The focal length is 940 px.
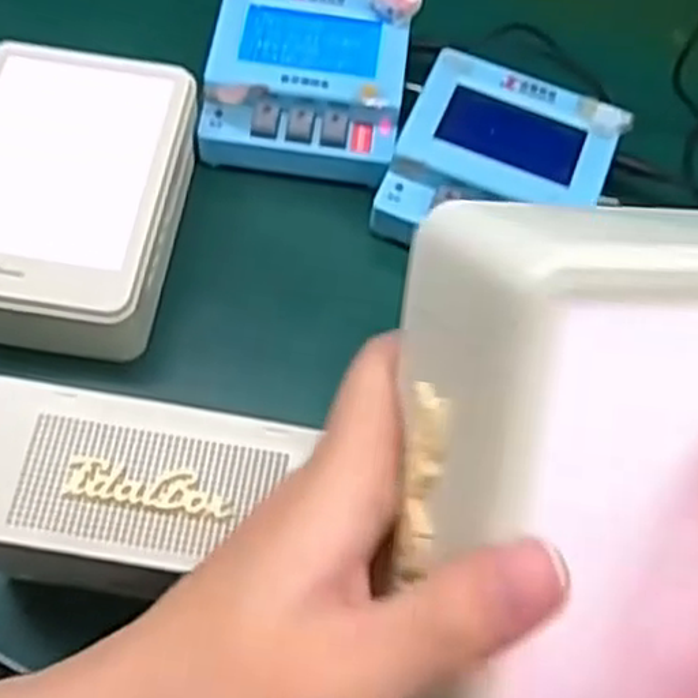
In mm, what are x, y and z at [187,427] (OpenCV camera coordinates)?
(-56, 26, 333)

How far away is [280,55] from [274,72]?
1.8cm

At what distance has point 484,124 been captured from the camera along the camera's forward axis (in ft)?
1.524

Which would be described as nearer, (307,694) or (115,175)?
(307,694)

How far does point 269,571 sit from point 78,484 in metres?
0.128

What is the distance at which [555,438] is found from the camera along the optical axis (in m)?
0.200

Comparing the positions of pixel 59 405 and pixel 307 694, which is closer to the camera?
pixel 307 694

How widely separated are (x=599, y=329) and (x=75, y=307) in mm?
270

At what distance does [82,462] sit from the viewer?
32.2 cm

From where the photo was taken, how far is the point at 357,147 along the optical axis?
1.549 ft

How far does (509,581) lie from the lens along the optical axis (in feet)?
0.615

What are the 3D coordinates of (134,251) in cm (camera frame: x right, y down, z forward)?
(-9.5, -4.3, 41.4)

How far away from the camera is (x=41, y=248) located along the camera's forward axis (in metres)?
0.410

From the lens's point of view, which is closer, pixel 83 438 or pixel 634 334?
pixel 634 334

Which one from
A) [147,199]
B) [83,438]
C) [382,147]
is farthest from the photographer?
[382,147]

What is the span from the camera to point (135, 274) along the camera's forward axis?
1.351 ft

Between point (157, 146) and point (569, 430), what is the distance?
292 millimetres

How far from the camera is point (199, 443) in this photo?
324 mm

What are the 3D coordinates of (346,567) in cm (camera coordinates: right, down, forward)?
(0.0, 4.8, 21.7)

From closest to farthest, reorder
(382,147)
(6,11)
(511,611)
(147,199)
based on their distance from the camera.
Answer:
(511,611) → (147,199) → (382,147) → (6,11)

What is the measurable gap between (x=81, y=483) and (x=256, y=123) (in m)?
0.221

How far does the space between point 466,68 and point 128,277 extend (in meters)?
0.205

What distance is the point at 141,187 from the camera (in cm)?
42.5
